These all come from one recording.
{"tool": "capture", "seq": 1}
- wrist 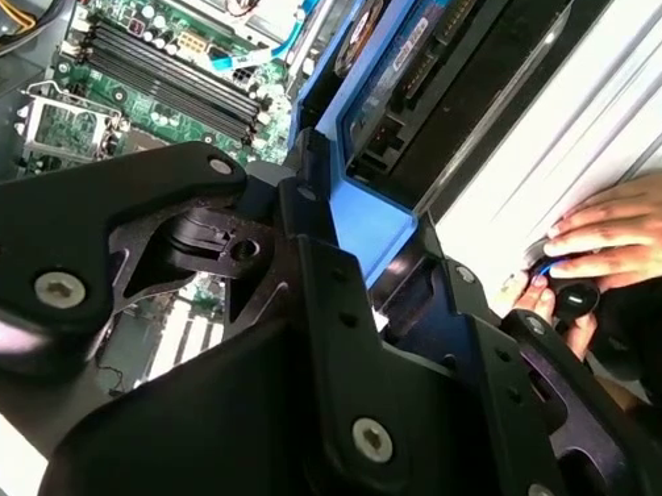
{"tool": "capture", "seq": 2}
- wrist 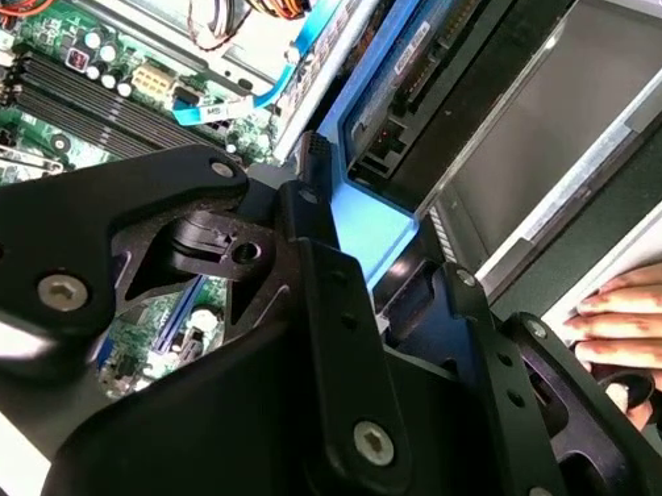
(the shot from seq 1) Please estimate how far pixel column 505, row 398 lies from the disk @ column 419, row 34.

Straight line: 0.095 metres.

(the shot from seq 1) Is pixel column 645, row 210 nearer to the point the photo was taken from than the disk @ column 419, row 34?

No.

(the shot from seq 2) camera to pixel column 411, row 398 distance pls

I'd say 0.086 metres.

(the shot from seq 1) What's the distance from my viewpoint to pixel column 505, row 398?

0.087 metres or so.

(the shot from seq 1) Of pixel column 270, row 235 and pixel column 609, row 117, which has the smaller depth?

Pixel column 270, row 235, by the look of it.

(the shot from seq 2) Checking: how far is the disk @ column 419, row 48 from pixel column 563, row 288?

They're about 0.093 metres apart.

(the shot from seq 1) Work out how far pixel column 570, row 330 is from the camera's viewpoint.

The depth is 0.488 metres.

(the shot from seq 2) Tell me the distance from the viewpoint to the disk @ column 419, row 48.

That's 0.133 metres.

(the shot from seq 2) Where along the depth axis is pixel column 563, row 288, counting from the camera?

Estimated at 0.173 metres.

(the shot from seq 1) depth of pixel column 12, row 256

0.066 metres, roughly.

